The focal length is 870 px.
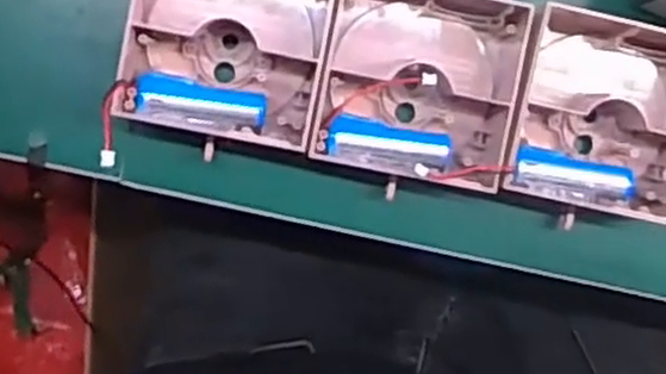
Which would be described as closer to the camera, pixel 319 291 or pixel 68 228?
pixel 319 291

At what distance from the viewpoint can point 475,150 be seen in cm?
48.3

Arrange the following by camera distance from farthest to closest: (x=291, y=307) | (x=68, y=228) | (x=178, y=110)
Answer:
1. (x=68, y=228)
2. (x=291, y=307)
3. (x=178, y=110)

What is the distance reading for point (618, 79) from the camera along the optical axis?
1.601 feet

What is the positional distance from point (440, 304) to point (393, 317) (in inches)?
1.50

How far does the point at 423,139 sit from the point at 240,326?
0.758 ft

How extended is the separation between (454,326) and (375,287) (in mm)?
67

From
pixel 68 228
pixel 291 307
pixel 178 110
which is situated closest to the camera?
pixel 178 110

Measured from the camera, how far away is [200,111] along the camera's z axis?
0.455m

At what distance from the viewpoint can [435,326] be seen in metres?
0.646

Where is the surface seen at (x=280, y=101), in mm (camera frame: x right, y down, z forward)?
(-29, -47, 473)

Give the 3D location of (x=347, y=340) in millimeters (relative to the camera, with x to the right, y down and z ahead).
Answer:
(10, 111, 634)

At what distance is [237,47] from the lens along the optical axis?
1.550 feet

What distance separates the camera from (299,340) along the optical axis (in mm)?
616

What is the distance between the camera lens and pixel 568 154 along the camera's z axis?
48.3 centimetres

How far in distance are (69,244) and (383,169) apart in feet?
2.325

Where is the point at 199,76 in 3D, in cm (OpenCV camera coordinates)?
(-7.2, -5.9, 46.6)

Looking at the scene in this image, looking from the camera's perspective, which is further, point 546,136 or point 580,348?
point 580,348

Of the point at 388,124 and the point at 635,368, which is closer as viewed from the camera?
the point at 388,124

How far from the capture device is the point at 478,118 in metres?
0.482

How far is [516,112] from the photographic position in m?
0.445

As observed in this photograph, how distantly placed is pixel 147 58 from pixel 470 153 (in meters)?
0.185

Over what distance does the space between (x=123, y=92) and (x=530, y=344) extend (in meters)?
0.383
